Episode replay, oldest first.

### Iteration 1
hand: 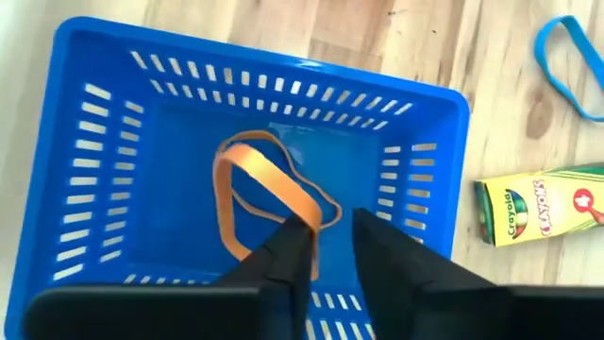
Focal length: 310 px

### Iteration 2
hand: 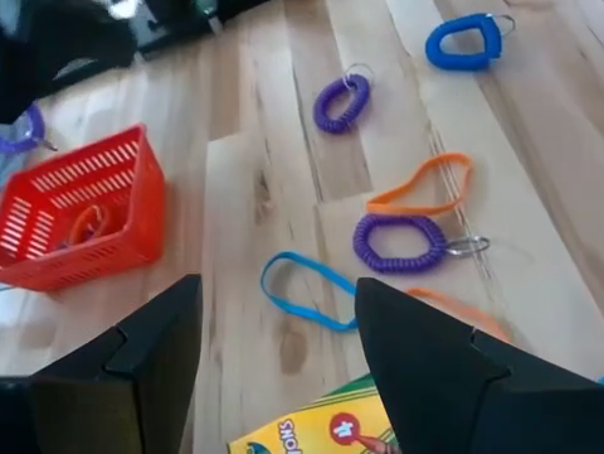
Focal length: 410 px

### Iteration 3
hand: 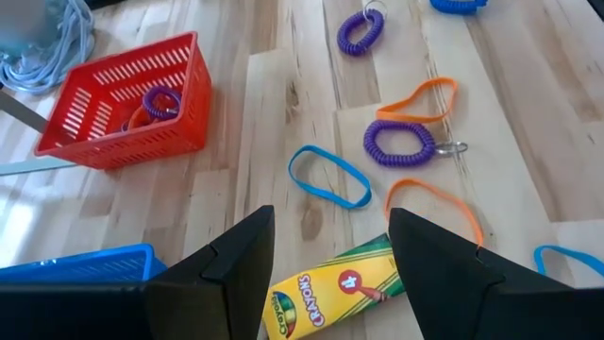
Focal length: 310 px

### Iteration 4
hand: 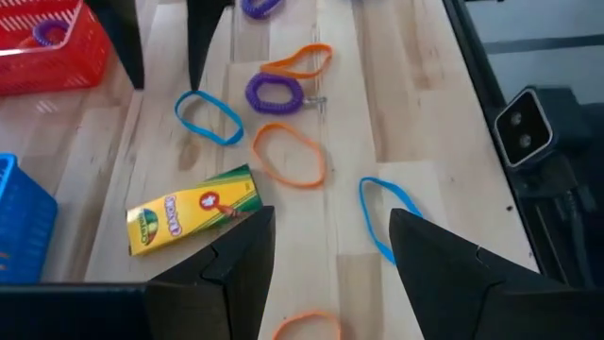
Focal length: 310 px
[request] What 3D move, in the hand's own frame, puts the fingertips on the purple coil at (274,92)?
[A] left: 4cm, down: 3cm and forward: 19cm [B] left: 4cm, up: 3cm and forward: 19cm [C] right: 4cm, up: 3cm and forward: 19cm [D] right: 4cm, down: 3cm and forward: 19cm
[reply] [B] left: 4cm, up: 3cm and forward: 19cm
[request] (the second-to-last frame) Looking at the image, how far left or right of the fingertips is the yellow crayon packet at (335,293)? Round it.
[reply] Right: 1cm.
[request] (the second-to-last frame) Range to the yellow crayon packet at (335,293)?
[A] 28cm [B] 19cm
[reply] [B] 19cm
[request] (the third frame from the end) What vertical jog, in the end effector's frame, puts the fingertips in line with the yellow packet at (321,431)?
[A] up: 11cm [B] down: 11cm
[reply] [B] down: 11cm
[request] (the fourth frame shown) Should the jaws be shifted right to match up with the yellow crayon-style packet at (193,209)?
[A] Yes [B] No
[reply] [B] No
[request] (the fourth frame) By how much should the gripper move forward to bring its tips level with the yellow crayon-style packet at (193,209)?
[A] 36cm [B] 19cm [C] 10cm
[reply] [C] 10cm
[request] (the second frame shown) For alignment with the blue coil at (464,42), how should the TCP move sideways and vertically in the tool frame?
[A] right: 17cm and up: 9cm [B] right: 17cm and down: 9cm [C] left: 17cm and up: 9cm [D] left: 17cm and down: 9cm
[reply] [A] right: 17cm and up: 9cm
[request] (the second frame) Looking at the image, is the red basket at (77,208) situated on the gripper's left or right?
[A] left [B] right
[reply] [A] left
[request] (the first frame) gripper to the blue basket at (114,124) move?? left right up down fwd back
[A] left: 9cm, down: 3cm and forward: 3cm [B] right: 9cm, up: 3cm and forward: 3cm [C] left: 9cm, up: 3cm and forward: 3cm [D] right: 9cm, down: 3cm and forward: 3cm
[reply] [C] left: 9cm, up: 3cm and forward: 3cm
